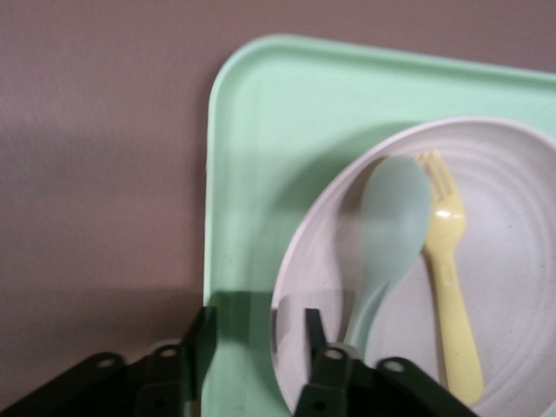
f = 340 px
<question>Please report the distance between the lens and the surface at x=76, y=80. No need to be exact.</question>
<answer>6 in</answer>
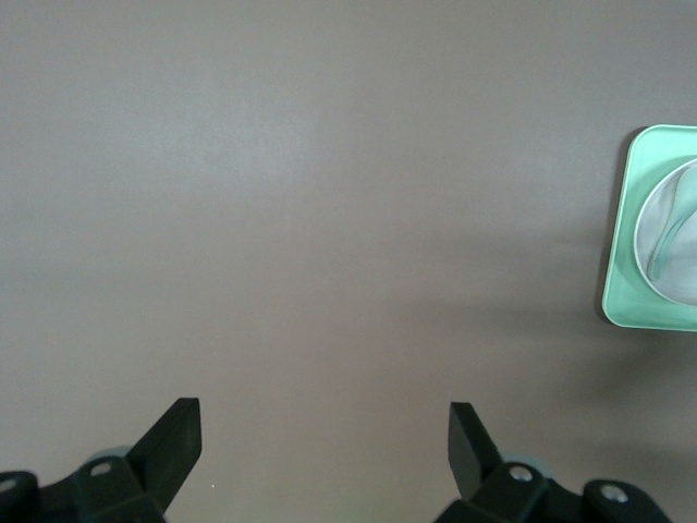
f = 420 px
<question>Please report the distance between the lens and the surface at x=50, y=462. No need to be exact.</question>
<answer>25 in</answer>
